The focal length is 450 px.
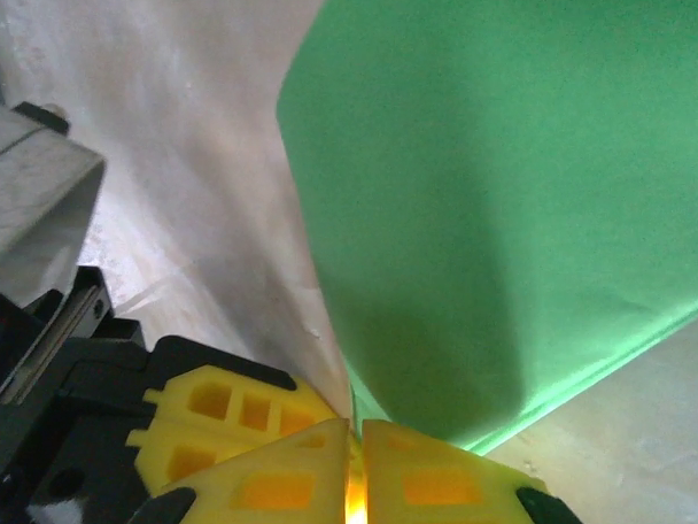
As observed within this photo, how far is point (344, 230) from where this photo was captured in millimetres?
96

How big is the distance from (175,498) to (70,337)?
8.1 centimetres

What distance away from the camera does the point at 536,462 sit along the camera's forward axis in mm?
80

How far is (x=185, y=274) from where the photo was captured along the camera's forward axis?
7.13 inches

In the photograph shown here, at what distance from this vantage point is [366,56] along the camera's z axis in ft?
0.25

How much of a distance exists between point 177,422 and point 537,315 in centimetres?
8.3

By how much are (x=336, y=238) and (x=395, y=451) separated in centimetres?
4.5

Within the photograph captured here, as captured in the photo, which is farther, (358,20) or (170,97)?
(170,97)

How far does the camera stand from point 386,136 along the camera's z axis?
0.257 ft

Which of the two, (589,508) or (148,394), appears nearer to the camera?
(589,508)

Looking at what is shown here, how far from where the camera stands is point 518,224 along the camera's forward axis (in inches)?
2.59

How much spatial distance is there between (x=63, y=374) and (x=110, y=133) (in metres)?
0.12

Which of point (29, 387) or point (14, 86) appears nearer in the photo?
point (29, 387)

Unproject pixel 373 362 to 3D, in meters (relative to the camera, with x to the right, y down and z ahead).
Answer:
(0.006, 0.024, 0.106)

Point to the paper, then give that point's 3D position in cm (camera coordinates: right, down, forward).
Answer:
(504, 208), at (2.3, -0.8, 6.7)

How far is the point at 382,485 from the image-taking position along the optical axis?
6.4 centimetres

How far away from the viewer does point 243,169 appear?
0.386ft

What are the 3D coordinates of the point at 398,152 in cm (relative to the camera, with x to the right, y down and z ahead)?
(0.9, -1.9, 7.8)
